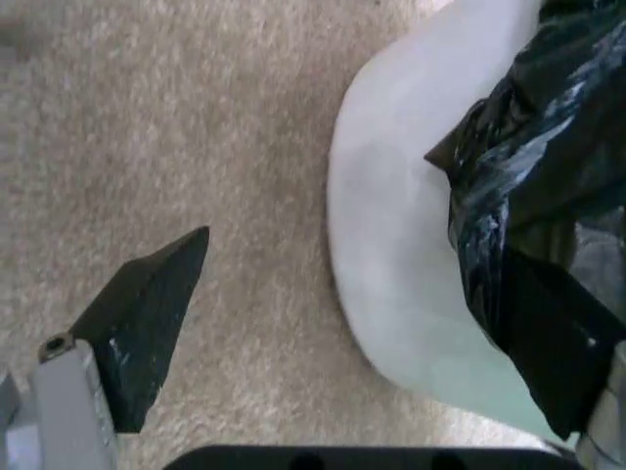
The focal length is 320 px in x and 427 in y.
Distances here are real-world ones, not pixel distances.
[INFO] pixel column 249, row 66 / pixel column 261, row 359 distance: 4.7 inches
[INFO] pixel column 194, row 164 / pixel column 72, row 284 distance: 2.4 inches
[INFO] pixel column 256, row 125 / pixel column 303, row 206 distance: 1.8 inches
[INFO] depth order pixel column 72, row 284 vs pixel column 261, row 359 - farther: pixel column 261, row 359
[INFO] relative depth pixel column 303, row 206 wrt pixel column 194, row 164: 1.9 inches
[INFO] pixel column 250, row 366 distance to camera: 6.4 inches
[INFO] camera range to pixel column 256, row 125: 6.9 inches
